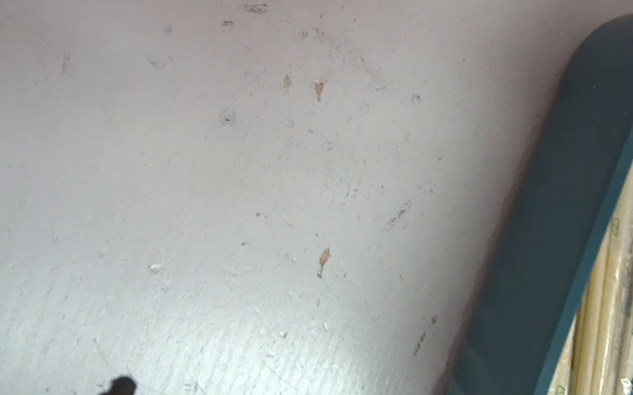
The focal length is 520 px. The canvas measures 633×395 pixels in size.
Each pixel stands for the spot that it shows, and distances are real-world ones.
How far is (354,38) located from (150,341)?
0.126 meters

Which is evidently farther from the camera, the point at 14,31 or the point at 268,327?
the point at 268,327

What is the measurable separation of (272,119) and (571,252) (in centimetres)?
11.1

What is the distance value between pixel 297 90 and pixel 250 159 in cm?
2.9

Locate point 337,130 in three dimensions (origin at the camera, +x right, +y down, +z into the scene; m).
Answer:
(0.009, -0.025, 0.197)

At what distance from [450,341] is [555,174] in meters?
0.082

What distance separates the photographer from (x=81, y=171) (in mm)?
183

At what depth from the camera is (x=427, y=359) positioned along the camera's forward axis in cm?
22.6

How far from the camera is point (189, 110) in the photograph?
185mm

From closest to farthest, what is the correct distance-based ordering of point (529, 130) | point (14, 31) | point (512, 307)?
point (14, 31) → point (512, 307) → point (529, 130)

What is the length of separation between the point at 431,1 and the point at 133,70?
111 mm

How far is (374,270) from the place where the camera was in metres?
0.212

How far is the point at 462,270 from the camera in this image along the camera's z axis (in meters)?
0.221

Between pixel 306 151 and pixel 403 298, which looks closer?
pixel 306 151

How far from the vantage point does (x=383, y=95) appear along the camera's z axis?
19.7cm

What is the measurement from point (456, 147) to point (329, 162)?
54 mm

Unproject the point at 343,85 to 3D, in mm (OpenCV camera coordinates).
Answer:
(11, -40, 193)

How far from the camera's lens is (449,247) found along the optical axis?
21.7 centimetres

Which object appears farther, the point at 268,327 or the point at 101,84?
the point at 268,327

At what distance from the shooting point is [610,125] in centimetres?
16.3

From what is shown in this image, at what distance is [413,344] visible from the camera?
0.731ft

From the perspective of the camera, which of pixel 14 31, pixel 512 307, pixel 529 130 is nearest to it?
pixel 14 31

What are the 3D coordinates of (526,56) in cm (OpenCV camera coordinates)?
(8.9, -5.6, 20.6)
